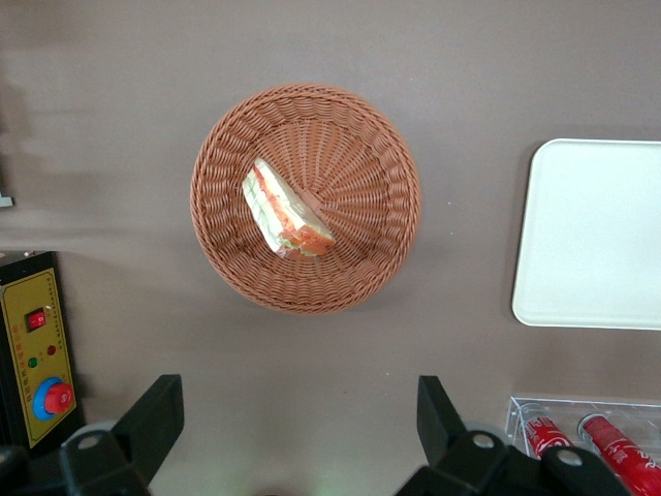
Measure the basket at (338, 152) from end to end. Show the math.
Real size ≈ 28.9 cm
Edges: (305, 84), (305, 313)
Size in pixels = 313 - 84 = 229 px
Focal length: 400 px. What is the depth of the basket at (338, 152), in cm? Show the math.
Distance = focal length · real size / size in pixels = 400 · 28.9 / 229 = 50.5 cm
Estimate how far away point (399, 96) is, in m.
0.53
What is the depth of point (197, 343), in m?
0.62
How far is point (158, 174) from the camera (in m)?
0.56
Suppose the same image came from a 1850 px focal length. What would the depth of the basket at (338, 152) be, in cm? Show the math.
Distance = focal length · real size / size in pixels = 1850 · 28.9 / 229 = 233.5 cm
